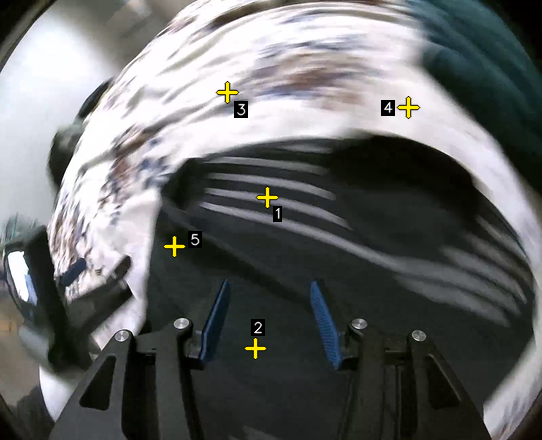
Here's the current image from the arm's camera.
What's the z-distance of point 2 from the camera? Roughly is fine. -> 190 mm
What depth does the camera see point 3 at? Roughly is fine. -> 285 mm
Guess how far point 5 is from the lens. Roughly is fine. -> 240 mm
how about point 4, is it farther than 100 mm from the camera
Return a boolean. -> true
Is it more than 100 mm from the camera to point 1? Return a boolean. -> true
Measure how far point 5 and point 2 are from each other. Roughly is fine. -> 153 mm
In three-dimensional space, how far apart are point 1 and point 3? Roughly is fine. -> 211 mm
